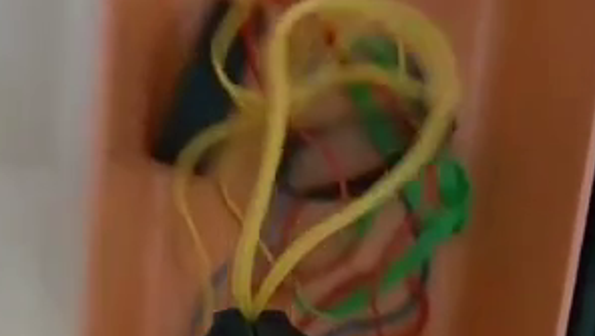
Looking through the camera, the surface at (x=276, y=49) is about 0.217 m away.
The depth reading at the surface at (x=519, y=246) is 0.223 m.
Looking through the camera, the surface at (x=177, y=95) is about 0.211 m away.
